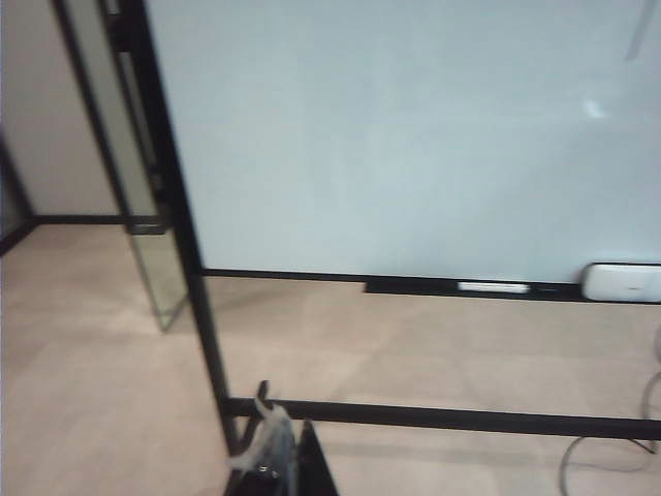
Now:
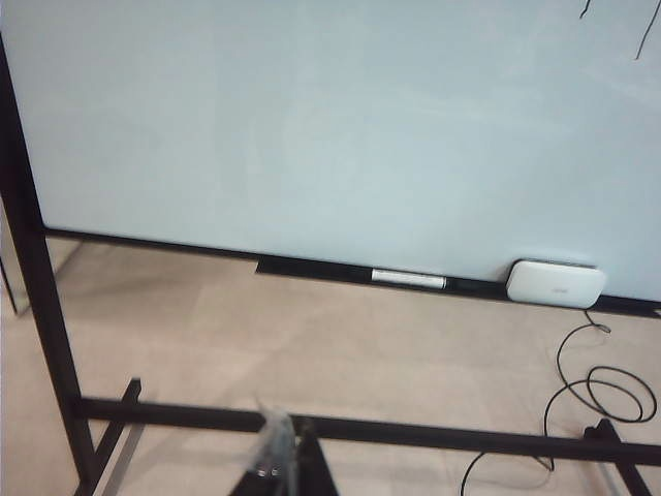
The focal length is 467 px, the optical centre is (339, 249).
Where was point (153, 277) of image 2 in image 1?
[263, 291]
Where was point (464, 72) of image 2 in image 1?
[523, 118]
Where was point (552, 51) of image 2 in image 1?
[599, 92]
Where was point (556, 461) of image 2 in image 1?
[656, 444]
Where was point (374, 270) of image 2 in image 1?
[462, 281]
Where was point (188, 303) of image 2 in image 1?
[295, 312]
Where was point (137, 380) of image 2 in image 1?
[265, 381]
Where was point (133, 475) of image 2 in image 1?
hidden
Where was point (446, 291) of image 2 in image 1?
[528, 296]
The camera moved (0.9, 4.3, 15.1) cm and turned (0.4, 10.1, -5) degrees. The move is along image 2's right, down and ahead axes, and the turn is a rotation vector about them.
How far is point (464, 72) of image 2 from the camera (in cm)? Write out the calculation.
In image 1: (523, 118)
Lens distortion: small
Corrected for the turn = (523, 118) rotated by (-0.4, -10.1, 5) degrees = (443, 140)
Shift in y = 140 - 72 = 68 px
Pixels from centre = 140 - 249 = -109 px
Depth = (focal length * move down - pixels from centre * move ahead) / shift = (467 * 4.3 - (-109) * 15.1) / 68 = (2008.1 - (-1645.9)) / 68 = 3654 / 68 = 53.7 cm
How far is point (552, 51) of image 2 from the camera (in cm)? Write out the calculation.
In image 1: (599, 92)
Lens distortion: small
Corrected for the turn = (599, 92) rotated by (-0.4, -10.1, 5) degrees = (511, 126)
Shift in y = 126 - 51 = 75 px
Pixels from centre = 126 - 249 = -123 px
Depth = (focal length * move down - pixels from centre * move ahead) / shift = (467 * 4.3 - (-123) * 15.1) / 75 = (2008.1 - (-1857.3)) / 75 = 3865.4 / 75 = 51.5 cm
